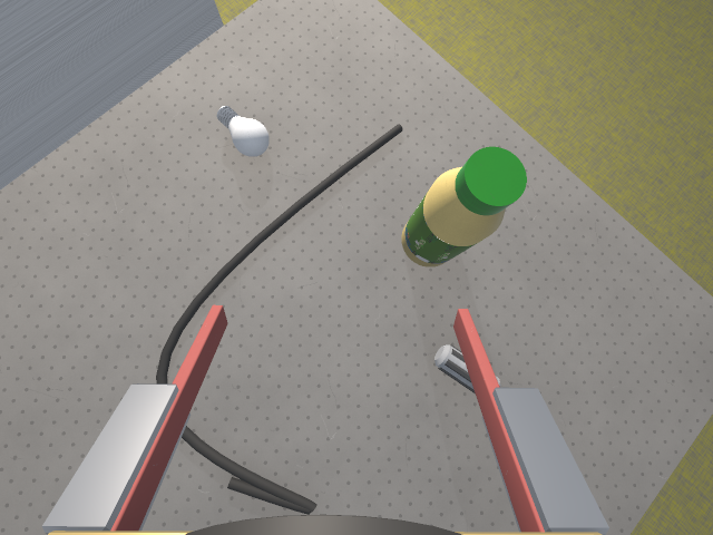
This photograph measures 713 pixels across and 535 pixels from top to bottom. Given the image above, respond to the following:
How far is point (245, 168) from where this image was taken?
27.1 centimetres

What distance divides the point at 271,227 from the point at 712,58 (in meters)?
2.132

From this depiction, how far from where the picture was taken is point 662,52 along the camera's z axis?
1.395 meters

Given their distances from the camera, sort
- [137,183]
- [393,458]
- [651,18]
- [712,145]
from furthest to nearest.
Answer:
[651,18] → [712,145] → [137,183] → [393,458]

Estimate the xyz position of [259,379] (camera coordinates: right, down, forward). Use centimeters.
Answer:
(-7.1, 8.2, 24.2)

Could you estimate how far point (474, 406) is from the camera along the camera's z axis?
24.8cm

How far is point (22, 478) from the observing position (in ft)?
0.729

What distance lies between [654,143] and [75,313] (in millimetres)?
1832

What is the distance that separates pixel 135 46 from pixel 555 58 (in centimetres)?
151.6

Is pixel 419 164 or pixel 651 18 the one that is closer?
pixel 419 164

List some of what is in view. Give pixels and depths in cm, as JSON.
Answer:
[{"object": "bottle", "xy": [464, 206], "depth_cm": 16.8}, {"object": "bulb", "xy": [244, 132], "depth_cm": 24.7}]

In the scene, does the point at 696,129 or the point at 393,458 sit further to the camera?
the point at 696,129

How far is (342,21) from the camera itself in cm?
30.2

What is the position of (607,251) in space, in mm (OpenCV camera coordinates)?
(210, -14, 276)

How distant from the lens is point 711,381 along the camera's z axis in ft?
0.858

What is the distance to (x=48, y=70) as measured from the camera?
19.10 inches

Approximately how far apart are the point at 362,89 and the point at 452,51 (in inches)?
52.08

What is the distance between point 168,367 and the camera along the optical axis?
0.780 ft
